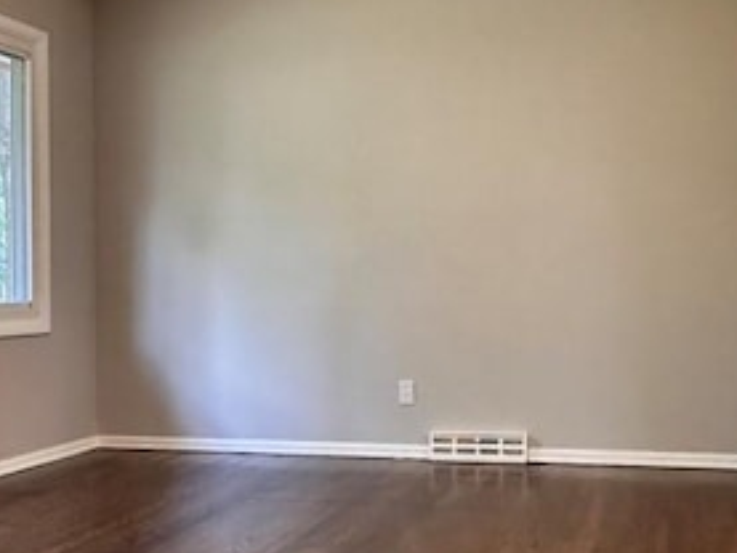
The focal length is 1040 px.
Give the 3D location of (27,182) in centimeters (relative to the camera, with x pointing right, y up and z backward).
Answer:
(-171, 48, -520)

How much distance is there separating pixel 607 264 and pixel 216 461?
2167 millimetres

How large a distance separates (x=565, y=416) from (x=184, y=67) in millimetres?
2708

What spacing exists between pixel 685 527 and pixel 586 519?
0.35 meters

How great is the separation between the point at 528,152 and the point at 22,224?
254cm

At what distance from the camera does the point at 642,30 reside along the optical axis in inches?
197

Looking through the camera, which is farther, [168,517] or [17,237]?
[17,237]

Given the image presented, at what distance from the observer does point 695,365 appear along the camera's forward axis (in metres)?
4.95

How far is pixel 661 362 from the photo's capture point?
4.99 meters

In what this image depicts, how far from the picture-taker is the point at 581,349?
5081mm

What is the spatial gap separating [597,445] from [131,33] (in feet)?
10.8

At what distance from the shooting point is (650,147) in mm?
5012

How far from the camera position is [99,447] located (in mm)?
5677

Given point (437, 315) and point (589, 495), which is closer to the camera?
point (589, 495)

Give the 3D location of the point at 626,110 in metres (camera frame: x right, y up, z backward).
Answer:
(1.24, 0.80, -5.03)

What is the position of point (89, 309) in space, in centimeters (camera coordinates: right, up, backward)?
(-153, -18, -570)

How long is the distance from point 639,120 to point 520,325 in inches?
45.0

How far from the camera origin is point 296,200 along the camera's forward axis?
5.46m

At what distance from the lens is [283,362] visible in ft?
18.0

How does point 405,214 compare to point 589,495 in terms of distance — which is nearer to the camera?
point 589,495

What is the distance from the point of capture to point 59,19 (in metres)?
5.43
